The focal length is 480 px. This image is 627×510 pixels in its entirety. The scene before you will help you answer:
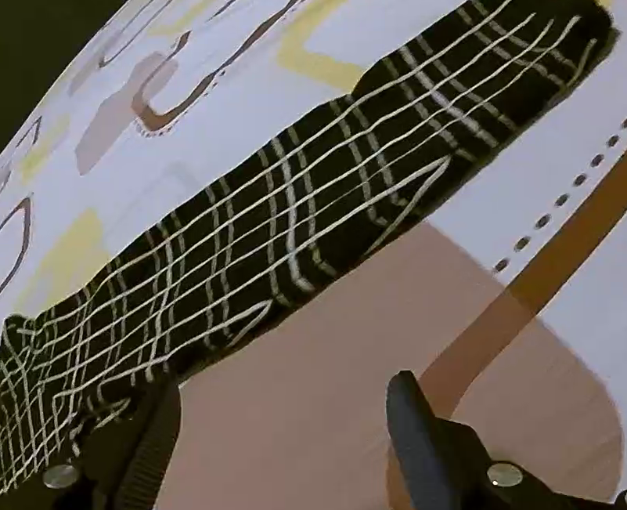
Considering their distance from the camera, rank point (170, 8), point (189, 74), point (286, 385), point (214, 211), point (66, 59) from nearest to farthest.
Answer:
point (286, 385), point (214, 211), point (189, 74), point (170, 8), point (66, 59)

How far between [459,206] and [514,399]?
0.283ft

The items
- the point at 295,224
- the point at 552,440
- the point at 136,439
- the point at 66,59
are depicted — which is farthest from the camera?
the point at 66,59

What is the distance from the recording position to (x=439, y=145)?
0.209 m

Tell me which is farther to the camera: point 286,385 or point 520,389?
point 286,385

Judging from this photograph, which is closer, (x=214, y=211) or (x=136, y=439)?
(x=136, y=439)

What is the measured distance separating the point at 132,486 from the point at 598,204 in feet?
0.571

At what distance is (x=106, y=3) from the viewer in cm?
224.5

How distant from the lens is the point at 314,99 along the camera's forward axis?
1.009ft

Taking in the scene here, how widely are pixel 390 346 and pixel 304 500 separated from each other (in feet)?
0.225

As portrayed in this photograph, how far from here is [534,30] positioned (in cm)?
20.9

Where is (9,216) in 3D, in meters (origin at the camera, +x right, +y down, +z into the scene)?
(-0.528, -0.069, 0.721)

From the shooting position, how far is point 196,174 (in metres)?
0.351

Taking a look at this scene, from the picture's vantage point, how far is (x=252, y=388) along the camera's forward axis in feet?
0.699

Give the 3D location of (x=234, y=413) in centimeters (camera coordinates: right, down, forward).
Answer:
(-3.6, 7.2, 21.1)

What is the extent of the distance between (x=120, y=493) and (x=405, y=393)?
6.6 centimetres

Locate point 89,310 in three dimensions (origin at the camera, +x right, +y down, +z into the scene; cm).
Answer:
(-16.7, 4.2, 33.3)

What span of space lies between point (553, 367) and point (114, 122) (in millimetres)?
587

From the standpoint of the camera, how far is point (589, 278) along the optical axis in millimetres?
148

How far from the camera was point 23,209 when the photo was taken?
673 mm

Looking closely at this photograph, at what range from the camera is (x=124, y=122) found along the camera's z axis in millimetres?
540

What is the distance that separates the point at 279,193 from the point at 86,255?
23.6 cm

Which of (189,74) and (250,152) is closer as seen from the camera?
(250,152)
